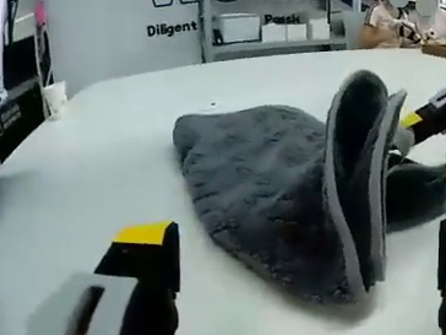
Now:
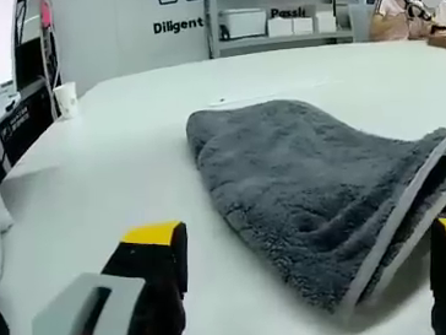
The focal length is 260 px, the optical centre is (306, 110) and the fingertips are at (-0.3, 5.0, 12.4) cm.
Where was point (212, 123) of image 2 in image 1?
[200, 127]
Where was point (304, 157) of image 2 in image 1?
[293, 164]
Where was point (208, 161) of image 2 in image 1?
[194, 166]
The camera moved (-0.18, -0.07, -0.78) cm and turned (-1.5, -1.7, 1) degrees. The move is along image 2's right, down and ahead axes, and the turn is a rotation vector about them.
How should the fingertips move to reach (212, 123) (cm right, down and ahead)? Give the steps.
Match in image 1: (200, 127)
Lens distortion: small
Corrected for the turn = (200, 127) rotated by (1.5, 1.7, -1) degrees = (209, 122)
Disparity in x = 209 - 212 = -3 px, too small to triangulate
Depth by eye ≈ 33.2 cm
Right of the camera ≈ -12.5 cm
Down from the camera ≈ 1.7 cm
Offset = (right, down, depth) - fingertips = (-12.5, 1.7, 33.2) - (-0.3, 5.0, 12.4) = (-12.2, -3.3, 20.8) cm
Is that point where the fingertips would close? no
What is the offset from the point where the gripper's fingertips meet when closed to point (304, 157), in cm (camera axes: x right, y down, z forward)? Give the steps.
Match in image 1: (293, 164)
Lens distortion: small
Corrected for the turn = (293, 164) rotated by (1.5, 1.7, -1) degrees = (302, 157)
Disparity in x = 302 - 304 = -2 px, too small to triangulate
Depth by eye ≈ 25.8 cm
Right of the camera = (x - centre x) × depth / focal length = (304 - 306) × 25.8 / 260 = -0.2 cm
Down from the camera = (y - centre y) × depth / focal length = (157 - 110) × 25.8 / 260 = 4.7 cm
Offset = (right, down, depth) - fingertips = (-0.2, 4.7, 25.8) - (-0.3, 5.0, 12.4) = (0.1, -0.3, 13.4) cm
Is that point where the fingertips would close? no
